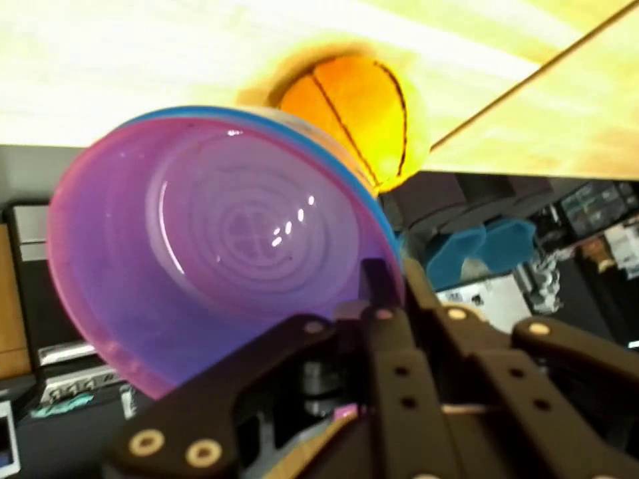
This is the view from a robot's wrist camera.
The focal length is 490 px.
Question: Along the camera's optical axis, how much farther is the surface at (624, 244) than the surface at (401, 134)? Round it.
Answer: around 396 centimetres

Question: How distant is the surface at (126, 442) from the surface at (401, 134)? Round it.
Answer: around 33 centimetres

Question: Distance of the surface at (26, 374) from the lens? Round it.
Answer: around 161 centimetres

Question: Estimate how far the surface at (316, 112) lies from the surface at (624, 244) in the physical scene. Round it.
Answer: around 477 centimetres

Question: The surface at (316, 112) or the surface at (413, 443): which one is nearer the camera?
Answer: the surface at (413, 443)

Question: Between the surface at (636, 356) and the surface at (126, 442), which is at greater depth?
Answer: the surface at (636, 356)

